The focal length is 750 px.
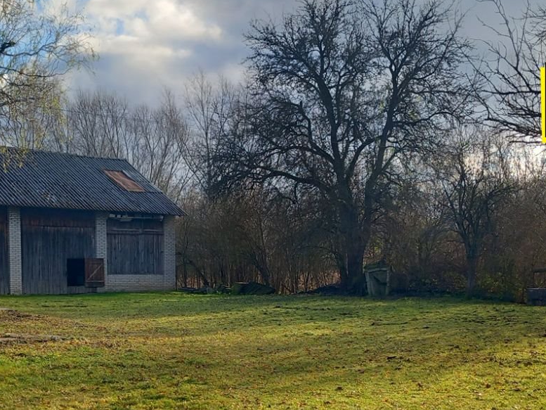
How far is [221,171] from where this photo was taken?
28.2 m

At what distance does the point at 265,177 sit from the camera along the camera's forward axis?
1108 inches

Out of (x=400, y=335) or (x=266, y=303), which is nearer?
(x=400, y=335)

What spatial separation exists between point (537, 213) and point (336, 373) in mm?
15230

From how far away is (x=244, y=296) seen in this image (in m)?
28.1

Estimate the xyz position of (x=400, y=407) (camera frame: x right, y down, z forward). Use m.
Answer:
(1.23, 1.95, 7.32)

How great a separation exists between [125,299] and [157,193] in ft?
33.6

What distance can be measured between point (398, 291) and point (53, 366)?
57.1ft

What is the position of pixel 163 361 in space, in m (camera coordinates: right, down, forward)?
(-1.49, 2.13, 10.23)

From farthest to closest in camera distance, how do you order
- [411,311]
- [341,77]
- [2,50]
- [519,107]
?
[341,77], [411,311], [2,50], [519,107]

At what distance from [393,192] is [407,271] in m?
3.13

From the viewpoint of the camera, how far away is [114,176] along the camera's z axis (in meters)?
35.3

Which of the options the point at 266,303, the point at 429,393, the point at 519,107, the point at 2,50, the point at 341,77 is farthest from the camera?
the point at 341,77

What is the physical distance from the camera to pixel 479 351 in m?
10.6

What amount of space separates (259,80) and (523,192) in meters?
10.4

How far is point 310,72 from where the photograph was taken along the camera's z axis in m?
27.9

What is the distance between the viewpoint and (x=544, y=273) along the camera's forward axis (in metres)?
21.5

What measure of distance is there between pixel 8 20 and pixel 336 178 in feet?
54.8

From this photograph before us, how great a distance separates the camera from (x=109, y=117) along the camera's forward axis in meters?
54.2

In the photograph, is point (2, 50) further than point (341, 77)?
No

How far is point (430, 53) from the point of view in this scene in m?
26.9

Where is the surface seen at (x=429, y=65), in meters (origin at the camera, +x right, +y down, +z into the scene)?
(5.55, -4.96, 26.86)

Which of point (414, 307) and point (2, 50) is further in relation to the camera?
point (414, 307)
